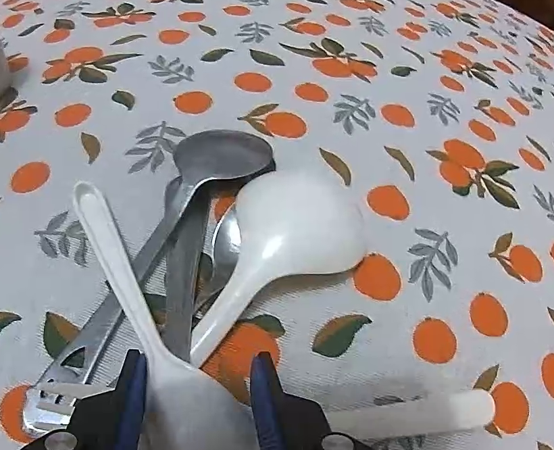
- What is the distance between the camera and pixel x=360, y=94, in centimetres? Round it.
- Around 24 centimetres
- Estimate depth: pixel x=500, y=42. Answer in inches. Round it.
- Around 14 inches
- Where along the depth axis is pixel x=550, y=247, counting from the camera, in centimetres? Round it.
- Around 19 centimetres
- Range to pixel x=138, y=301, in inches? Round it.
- Around 5 inches
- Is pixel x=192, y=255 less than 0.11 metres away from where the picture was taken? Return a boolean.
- False
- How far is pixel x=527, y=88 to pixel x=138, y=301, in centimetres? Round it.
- Around 35 centimetres
